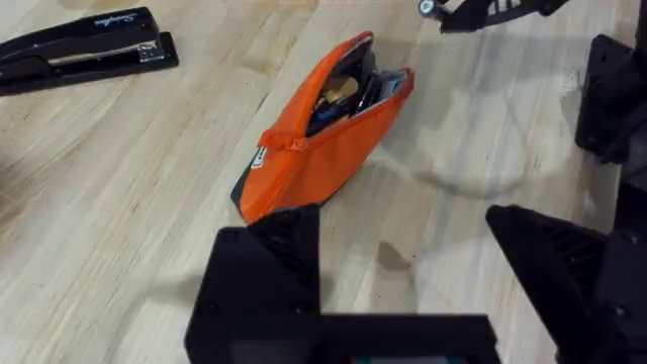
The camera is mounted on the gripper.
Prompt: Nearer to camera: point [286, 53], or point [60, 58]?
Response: point [60, 58]

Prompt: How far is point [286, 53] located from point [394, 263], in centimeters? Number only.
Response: 27.9

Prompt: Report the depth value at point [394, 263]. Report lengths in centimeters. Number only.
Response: 39.0

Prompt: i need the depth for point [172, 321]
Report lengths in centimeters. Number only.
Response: 33.8

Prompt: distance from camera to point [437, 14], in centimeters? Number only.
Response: 23.0

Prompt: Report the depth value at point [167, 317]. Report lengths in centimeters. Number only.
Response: 33.8

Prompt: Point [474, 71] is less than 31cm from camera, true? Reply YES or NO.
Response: NO

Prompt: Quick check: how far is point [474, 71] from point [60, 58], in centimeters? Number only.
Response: 48.2

